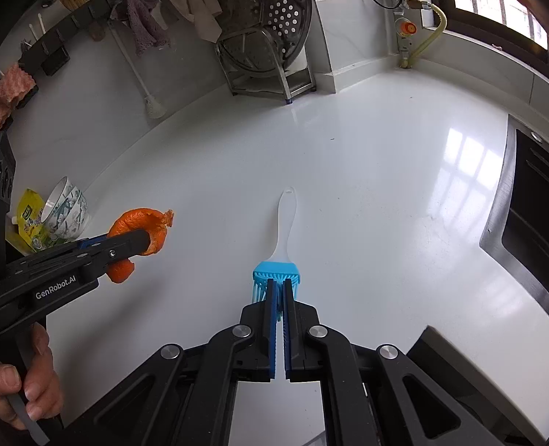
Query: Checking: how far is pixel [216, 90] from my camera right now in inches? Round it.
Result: 19 in
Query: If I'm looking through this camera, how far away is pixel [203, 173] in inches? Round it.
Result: 12 in
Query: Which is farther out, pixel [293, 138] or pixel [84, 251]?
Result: pixel [293, 138]
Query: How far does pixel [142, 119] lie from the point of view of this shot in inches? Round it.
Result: 16 in
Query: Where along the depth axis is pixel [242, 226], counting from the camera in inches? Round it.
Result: 9 in
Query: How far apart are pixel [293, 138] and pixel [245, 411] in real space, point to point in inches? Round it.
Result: 13 in
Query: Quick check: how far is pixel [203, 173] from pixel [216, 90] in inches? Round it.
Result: 13 in
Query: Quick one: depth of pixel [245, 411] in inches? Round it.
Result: 5 in
